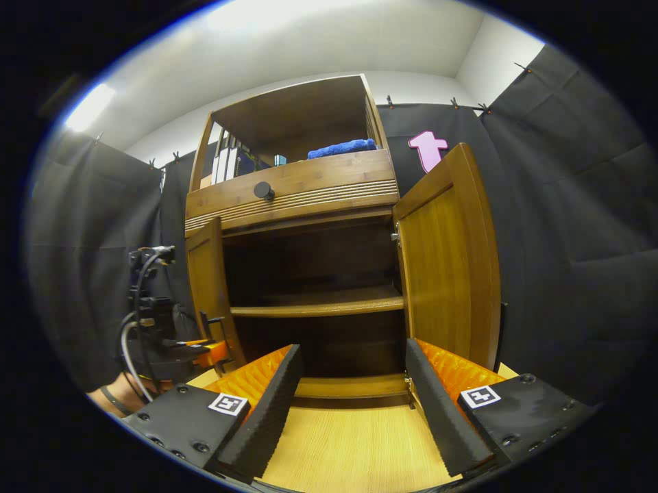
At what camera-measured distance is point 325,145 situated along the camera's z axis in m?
0.887

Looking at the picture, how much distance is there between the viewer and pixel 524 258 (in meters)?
0.654

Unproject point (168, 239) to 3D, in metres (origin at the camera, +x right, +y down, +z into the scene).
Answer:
(-0.837, -0.048, 0.909)

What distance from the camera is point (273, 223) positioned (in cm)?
45.9

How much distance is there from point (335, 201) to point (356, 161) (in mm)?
115

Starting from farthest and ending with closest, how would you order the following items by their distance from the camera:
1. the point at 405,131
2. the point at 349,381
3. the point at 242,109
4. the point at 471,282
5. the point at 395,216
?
the point at 405,131
the point at 242,109
the point at 349,381
the point at 395,216
the point at 471,282

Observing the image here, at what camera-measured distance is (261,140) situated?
87.6 cm

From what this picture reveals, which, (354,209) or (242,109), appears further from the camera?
(242,109)

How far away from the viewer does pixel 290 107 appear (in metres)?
0.666

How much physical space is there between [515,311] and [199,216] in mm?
1205

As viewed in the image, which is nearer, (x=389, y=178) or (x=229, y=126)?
(x=389, y=178)

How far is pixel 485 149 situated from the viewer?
2.482ft

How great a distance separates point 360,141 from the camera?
475mm

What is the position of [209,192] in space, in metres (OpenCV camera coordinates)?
(-0.310, -0.157, 0.488)

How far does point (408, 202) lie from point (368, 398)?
1.956ft

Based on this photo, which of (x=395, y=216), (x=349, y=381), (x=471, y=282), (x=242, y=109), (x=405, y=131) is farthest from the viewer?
(x=405, y=131)

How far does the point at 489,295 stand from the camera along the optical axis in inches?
5.38

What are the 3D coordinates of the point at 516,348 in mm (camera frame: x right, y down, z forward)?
(838, 528, 604)

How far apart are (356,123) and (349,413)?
1183 millimetres

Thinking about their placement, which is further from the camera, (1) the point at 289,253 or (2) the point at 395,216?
(1) the point at 289,253

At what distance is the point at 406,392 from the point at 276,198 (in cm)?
61.4

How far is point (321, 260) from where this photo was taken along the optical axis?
0.827 metres

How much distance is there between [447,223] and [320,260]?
65.0 cm
